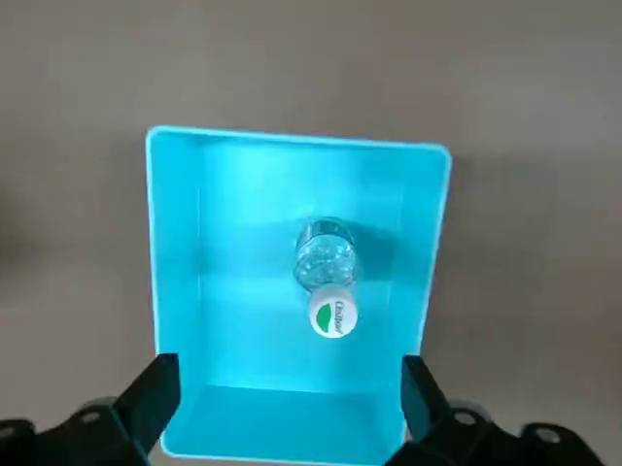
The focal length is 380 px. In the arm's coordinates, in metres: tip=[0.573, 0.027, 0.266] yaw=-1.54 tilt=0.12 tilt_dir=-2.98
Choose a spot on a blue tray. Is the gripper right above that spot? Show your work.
Blue tray: at (275, 392)
Going straight down, the gripper lands at: (303, 246)
Offset right in the picture ≈ -0.040 m
Offset up in the picture ≈ -0.211 m
Picture right, in the arm's axes = (cos(yaw), sin(yaw)) = (cos(-1.54), sin(-1.54)) = (0.031, -1.000)
Picture up, in the arm's axes = (-sin(yaw), cos(yaw)) = (1.000, 0.031)
Move = offset right * picture right + offset up * picture up = -0.040 * (0.031, -1.000) + (-0.211) * (1.000, 0.031) = (-0.212, 0.033) m
Goal = tip + move = (0.573, 0.027) + (-0.212, 0.033) = (0.361, 0.060) m
Distance to move = sqrt((-0.212)^2 + 0.033^2) = 0.215 m
Lined up (within 0.02 m)? 0.215 >= 0.02, so no
